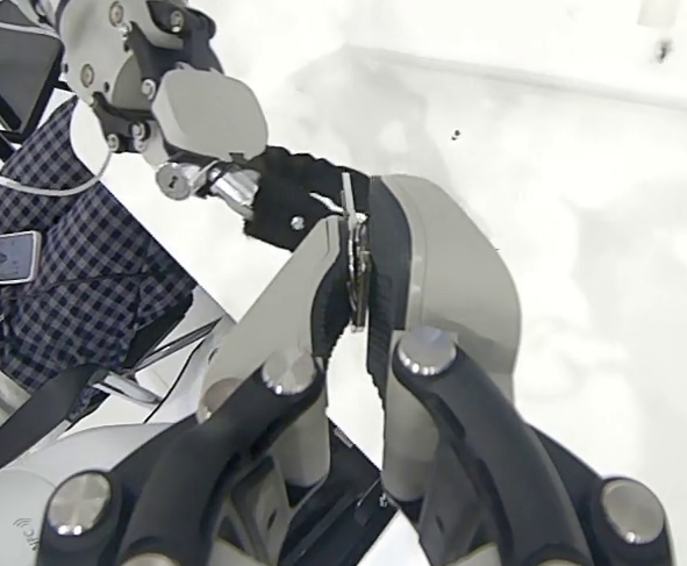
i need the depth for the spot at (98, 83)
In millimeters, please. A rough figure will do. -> 282 mm
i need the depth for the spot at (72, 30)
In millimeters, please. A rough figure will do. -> 286 mm
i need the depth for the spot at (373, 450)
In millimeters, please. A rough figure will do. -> 547 mm
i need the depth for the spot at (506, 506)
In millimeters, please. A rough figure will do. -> 69 mm
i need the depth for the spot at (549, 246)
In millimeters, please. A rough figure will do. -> 447 mm
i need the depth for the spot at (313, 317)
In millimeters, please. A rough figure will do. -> 105 mm
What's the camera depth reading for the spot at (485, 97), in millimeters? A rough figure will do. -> 460 mm
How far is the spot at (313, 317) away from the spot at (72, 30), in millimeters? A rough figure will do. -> 268 mm
